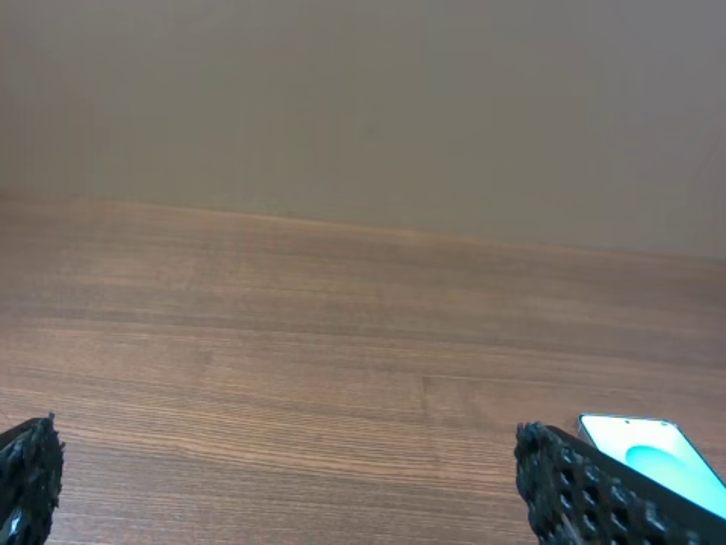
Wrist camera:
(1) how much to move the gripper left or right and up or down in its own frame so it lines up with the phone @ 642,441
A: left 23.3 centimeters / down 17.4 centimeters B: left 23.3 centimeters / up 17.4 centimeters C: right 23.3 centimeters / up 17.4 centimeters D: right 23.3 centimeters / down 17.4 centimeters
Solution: D
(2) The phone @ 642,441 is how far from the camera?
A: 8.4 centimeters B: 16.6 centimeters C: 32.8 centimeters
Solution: C
